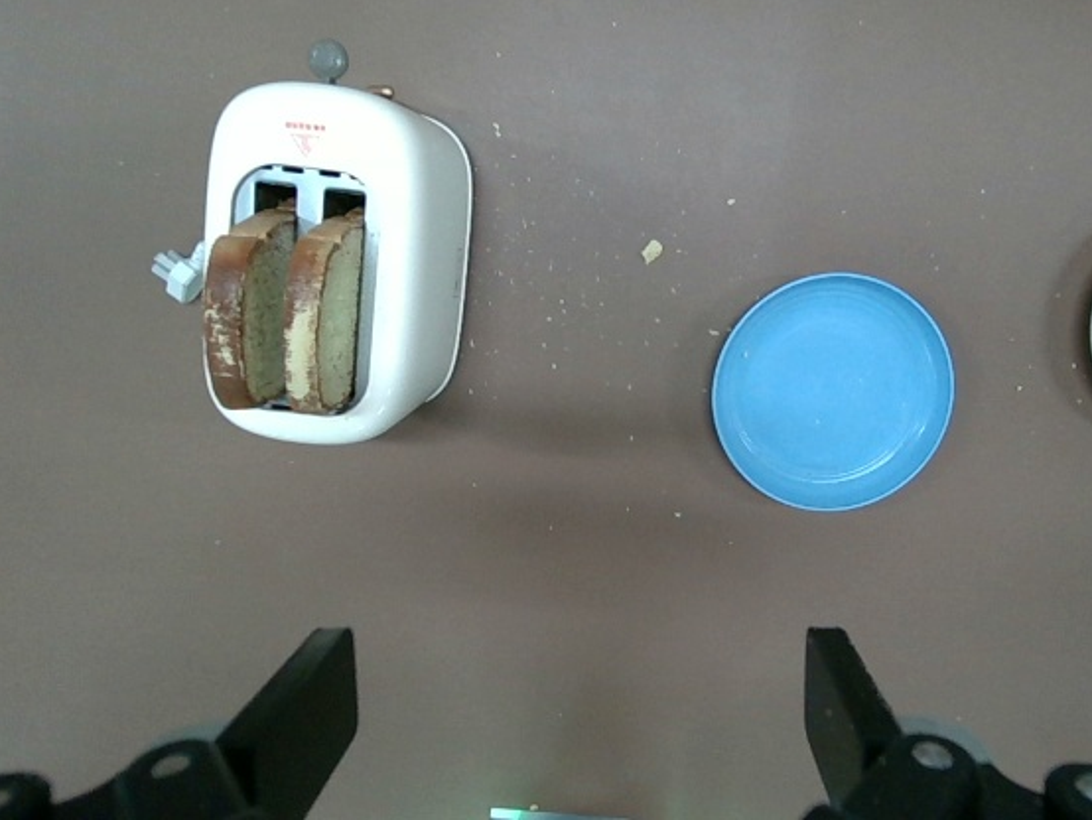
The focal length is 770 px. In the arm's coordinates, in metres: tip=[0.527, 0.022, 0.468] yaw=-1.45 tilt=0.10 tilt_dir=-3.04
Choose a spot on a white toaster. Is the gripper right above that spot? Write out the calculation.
White toaster: at (399, 269)
Spot straight below the gripper: (619, 323)
Error right in the picture ≈ -0.131 m
Error up in the picture ≈ 0.060 m
Picture right, in the arm's axes = (cos(yaw), sin(yaw)) = (cos(-1.45), sin(-1.45)) = (0.121, -0.993)
Picture up, in the arm's axes = (-sin(yaw), cos(yaw)) = (0.993, 0.121)
Move = error right * picture right + error up * picture up = -0.131 * (0.121, -0.993) + 0.060 * (0.993, 0.121) = (0.044, 0.137) m
New position = tip + move = (0.527, 0.022) + (0.044, 0.137) = (0.571, 0.159) m
Distance to move = sqrt(0.044^2 + 0.137^2) = 0.144 m
Lined up (within 0.02 m)? 0.144 >= 0.02, so no
